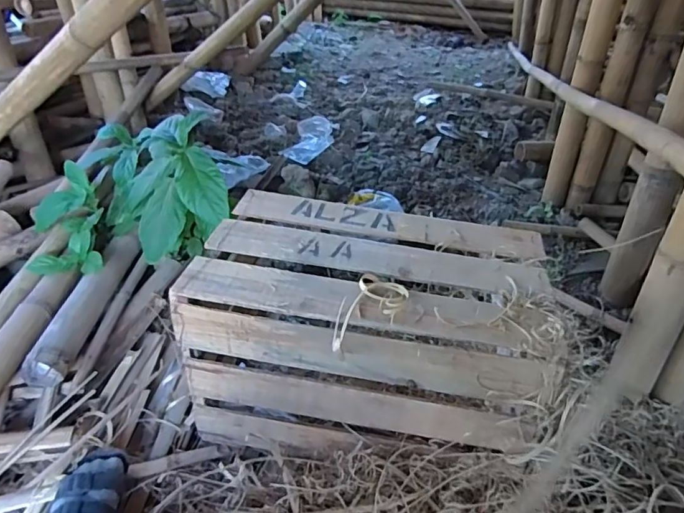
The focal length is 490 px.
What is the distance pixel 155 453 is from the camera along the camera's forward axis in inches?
36.59

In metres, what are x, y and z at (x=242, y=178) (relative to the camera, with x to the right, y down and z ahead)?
(-0.352, -0.277, 1.751)

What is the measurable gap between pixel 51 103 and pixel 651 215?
2009 mm

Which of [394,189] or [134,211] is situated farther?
[394,189]

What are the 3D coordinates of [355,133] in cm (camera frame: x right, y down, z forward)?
(6.0, -54.5, 216.9)

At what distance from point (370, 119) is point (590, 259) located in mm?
1232

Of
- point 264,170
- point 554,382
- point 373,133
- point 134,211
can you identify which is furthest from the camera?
point 373,133

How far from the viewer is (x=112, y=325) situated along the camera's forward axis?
110.8cm

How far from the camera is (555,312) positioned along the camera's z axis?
2.423 ft

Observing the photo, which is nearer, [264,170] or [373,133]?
[264,170]

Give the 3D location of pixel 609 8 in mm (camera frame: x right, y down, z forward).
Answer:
(773, -715, 1386)

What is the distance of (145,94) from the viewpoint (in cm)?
191.5

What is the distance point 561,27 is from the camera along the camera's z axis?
218.6 cm

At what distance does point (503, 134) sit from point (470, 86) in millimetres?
640

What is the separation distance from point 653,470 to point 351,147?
1.56m

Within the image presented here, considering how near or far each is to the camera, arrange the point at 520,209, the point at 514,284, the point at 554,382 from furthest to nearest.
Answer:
1. the point at 520,209
2. the point at 514,284
3. the point at 554,382

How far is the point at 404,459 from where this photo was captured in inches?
31.70

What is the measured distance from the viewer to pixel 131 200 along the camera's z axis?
1305 mm

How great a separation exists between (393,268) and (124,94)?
1.54 m

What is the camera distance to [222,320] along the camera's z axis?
755 millimetres

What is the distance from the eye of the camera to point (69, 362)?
1.00m

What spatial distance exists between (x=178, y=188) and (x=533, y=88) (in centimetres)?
194.1

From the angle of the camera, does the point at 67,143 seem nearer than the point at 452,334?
No
